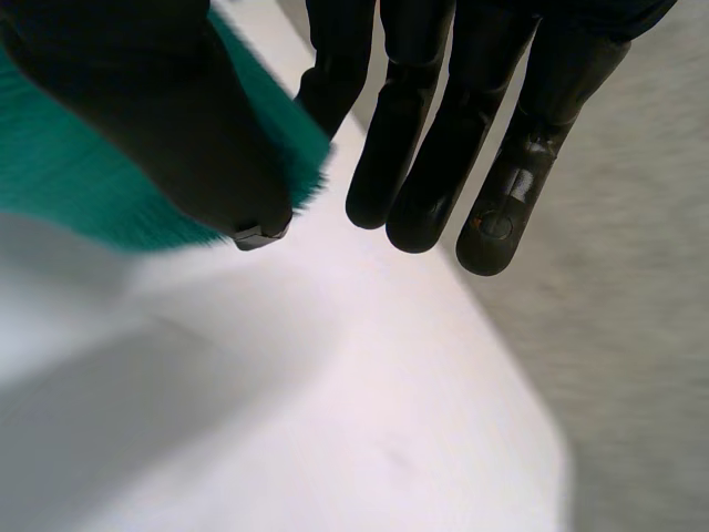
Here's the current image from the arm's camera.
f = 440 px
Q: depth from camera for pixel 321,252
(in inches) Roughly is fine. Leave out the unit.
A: 18
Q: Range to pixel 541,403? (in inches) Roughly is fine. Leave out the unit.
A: 27
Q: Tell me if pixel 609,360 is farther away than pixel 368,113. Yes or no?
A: No
